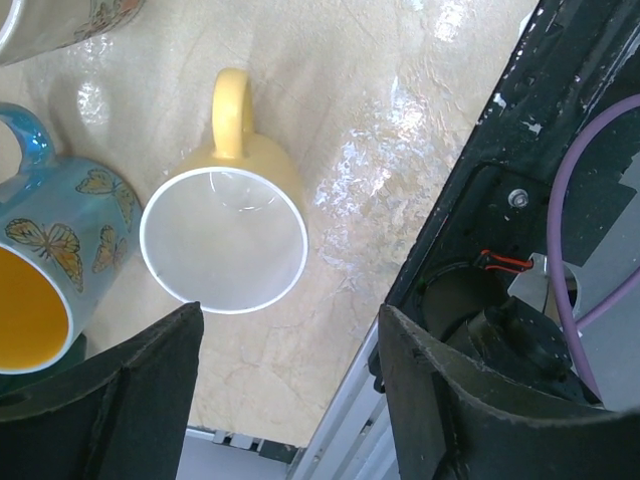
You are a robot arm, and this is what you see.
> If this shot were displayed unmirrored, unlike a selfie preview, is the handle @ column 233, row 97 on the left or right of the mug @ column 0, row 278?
right
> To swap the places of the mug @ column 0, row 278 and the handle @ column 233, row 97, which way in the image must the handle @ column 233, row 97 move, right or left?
left
